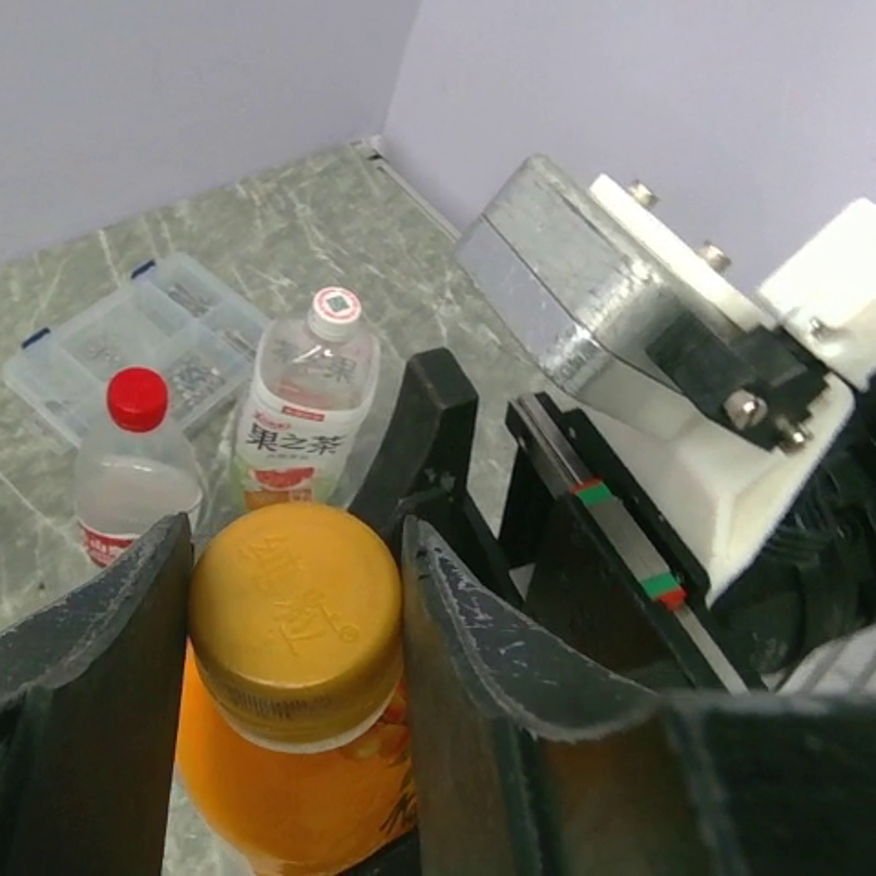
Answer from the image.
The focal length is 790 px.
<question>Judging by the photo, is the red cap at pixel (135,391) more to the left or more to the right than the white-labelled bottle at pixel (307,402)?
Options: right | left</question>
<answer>left</answer>
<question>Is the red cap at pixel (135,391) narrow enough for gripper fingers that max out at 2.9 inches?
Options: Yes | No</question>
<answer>Yes</answer>
